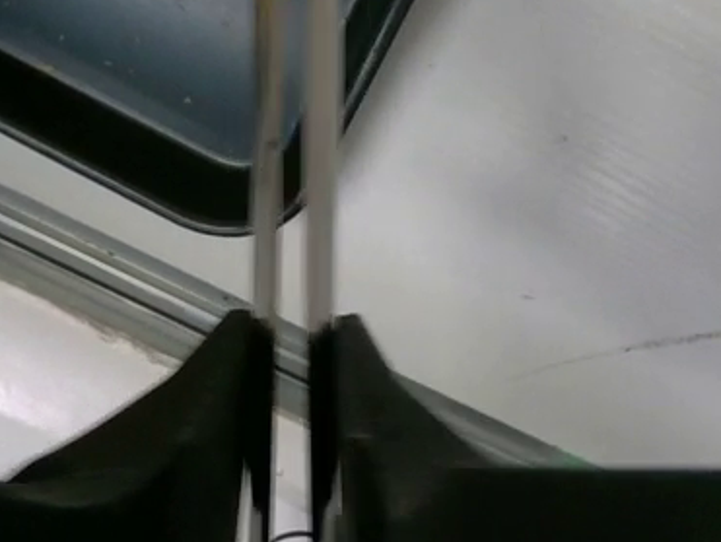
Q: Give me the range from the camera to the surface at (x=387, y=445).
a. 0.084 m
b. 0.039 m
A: a
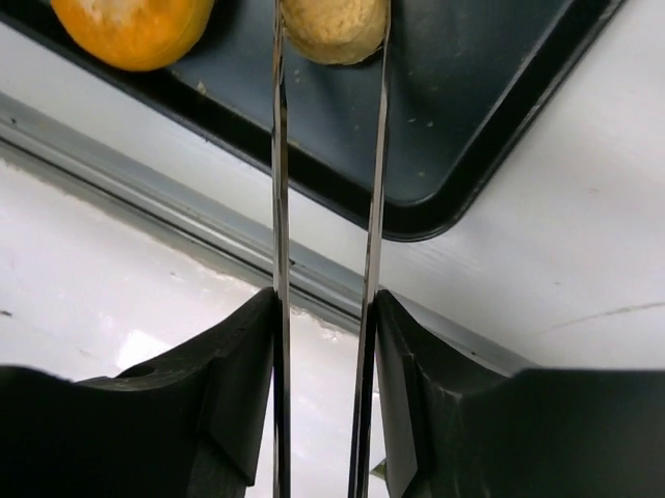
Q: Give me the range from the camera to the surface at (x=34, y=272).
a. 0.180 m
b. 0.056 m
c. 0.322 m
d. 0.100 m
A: c
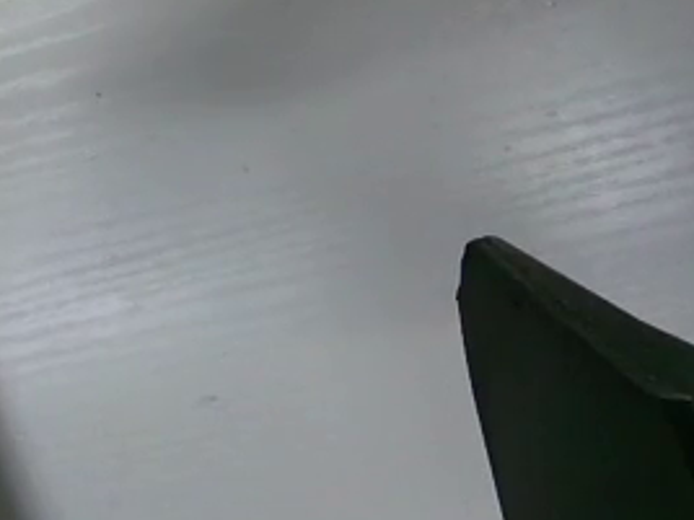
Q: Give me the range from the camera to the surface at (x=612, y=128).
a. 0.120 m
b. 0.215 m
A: b
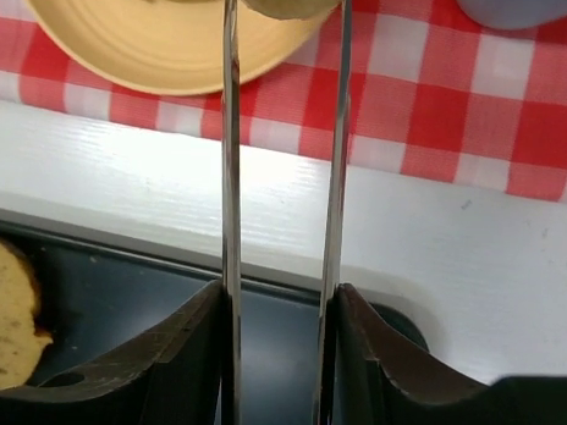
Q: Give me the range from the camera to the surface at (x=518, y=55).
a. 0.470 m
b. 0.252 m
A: b
